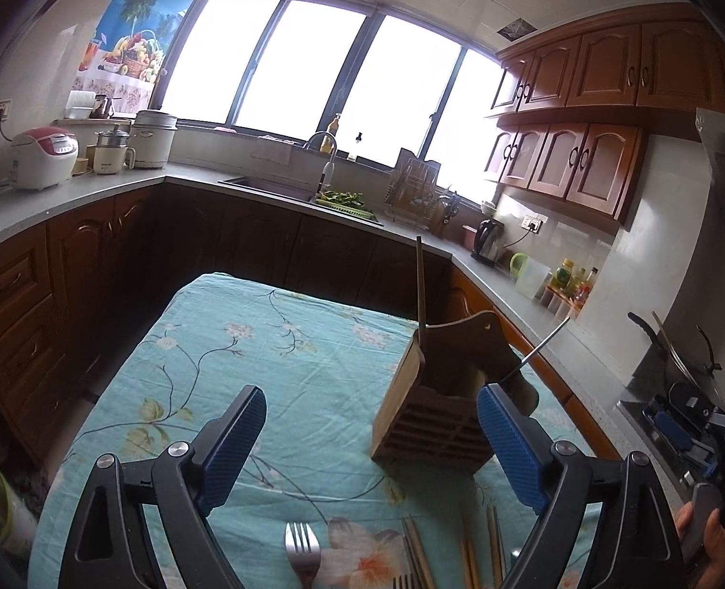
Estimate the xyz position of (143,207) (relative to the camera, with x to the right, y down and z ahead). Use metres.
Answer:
(-1.000, -0.411, 1.046)

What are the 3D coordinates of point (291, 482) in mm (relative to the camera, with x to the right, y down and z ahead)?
(-67, 172, 228)

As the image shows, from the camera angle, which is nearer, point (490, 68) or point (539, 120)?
point (539, 120)

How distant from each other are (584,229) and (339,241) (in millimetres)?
1243

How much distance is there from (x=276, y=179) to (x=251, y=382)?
5.407 ft

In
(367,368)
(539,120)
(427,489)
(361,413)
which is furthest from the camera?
(539,120)

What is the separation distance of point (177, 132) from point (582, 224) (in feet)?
8.159

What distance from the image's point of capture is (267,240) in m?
1.281

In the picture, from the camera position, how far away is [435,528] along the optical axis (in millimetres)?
218

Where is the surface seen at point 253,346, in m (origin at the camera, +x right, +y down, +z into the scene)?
(-0.151, 0.070, 0.388)

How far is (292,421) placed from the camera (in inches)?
11.68

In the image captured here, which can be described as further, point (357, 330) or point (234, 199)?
point (234, 199)

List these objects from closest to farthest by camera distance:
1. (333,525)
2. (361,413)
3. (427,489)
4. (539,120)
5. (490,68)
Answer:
1. (333,525)
2. (427,489)
3. (361,413)
4. (539,120)
5. (490,68)

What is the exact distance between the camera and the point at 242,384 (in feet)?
1.042

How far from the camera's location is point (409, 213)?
1.829m

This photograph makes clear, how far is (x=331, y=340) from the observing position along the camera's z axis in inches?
18.47

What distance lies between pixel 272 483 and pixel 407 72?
8.419 feet

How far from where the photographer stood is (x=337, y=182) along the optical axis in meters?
1.782

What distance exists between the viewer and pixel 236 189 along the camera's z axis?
1.173 metres

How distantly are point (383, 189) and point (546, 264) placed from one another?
109.0 cm

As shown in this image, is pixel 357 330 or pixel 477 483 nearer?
pixel 477 483

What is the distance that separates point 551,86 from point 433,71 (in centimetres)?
112.6

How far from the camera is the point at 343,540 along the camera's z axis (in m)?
0.188
